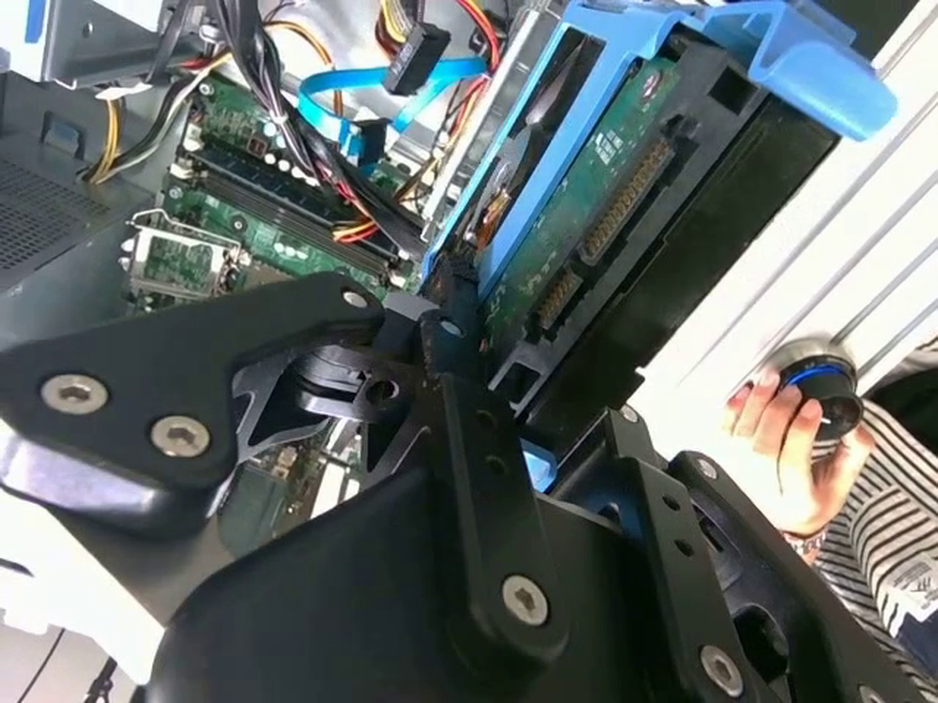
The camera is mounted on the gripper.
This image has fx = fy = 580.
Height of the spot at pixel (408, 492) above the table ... 330 mm
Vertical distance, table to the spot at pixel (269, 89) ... 82 mm
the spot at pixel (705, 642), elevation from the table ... 346 mm
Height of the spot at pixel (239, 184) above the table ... 27 mm
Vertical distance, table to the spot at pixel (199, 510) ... 342 mm
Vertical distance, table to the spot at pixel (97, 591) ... 349 mm
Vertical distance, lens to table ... 387 mm
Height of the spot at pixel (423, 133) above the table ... 0 mm
